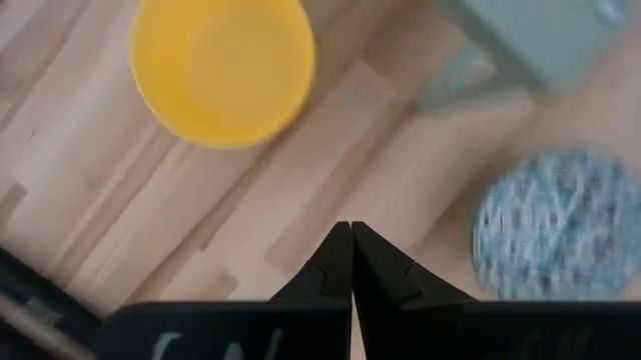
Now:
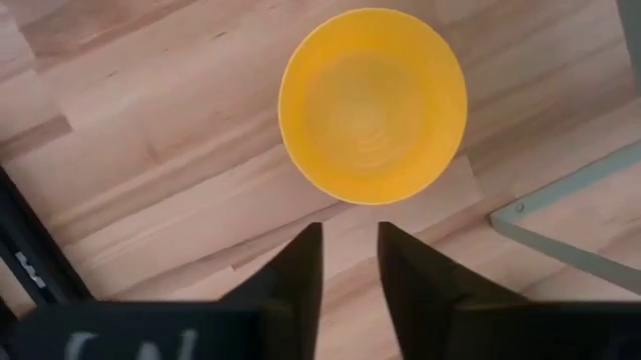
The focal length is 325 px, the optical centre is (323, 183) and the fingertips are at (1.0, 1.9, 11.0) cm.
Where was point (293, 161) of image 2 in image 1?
[199, 144]
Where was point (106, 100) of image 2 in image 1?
[39, 156]
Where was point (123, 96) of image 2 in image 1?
[49, 147]
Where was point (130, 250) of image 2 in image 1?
[117, 264]
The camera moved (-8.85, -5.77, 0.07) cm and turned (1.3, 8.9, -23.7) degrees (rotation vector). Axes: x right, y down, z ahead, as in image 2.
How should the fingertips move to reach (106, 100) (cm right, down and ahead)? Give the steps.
Match in image 1: (39, 156)
Lens distortion: small
With the camera's turn undone = (39, 156) rotated by (-1.3, -8.9, 23.7) degrees = (-20, 19)
Parallax in x = -20 - 106 = -126 px
Pixels from centre = -20 - 323 = -343 px
Depth = (focal length * move right - pixels from centre * move ahead) / parallax = (325 * (-8.85) - (-343) * 0.07) / (-126) = (-2876.25 - (-24.01)) / (-126) = -2852.24 / (-126) = 22.6 cm
Right of the camera: about -15.2 cm
Down from the camera: about -5.9 cm
From the fingertips = (right, down, depth) - fingertips = (-15.2, -5.9, 22.6) - (1.0, 1.9, 11.0) = (-16.2, -7.8, 11.6) cm
Between the fingers? no
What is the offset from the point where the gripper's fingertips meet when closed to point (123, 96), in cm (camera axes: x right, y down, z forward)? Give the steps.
Match in image 1: (49, 147)
Lens distortion: small
With the camera's turn undone = (49, 147) rotated by (-1.3, -8.9, 23.7) degrees = (-3, 15)
Parallax in x = -3 - 123 = -126 px
Pixels from centre = -3 - 323 = -326 px
Depth = (focal length * move right - pixels from centre * move ahead) / parallax = (325 * (-8.85) - (-326) * 0.07) / (-126) = (-2876.25 - (-22.82)) / (-126) = -2853.43 / (-126) = 22.6 cm
Right of the camera = (x - centre x) * depth / focal length = (123 - 323) * 22.6 / 325 = -13.9 cm
Down from the camera = (y - centre y) * depth / focal length = (96 - 183) * 22.6 / 325 = -6.0 cm
From the fingertips = (right, down, depth) - fingertips = (-13.9, -6.0, 22.6) - (1.0, 1.9, 11.0) = (-14.9, -7.9, 11.6) cm
Between the fingers? no
